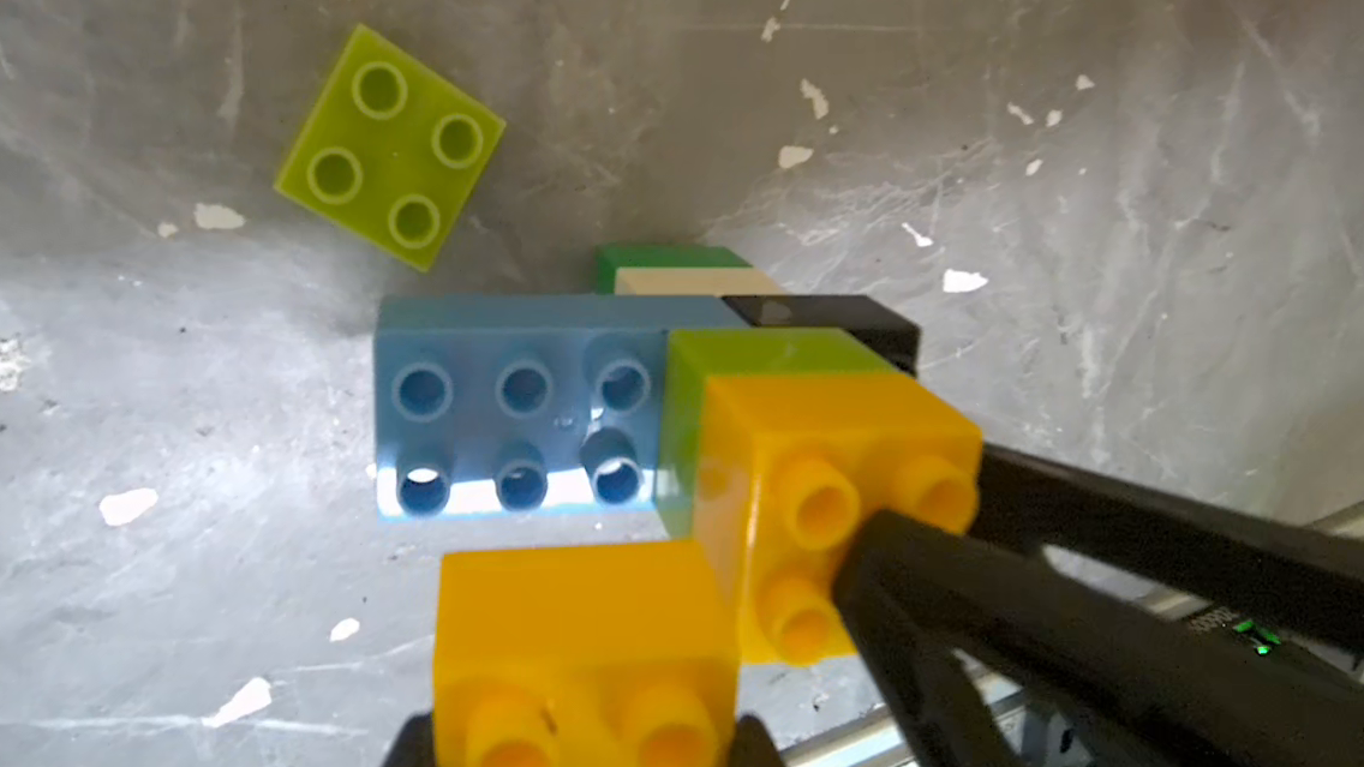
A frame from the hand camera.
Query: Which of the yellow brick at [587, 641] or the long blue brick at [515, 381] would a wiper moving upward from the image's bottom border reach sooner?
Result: the yellow brick
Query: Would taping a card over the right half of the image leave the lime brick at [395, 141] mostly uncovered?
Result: yes
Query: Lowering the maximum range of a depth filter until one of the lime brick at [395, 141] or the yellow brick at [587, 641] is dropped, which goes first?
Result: the lime brick
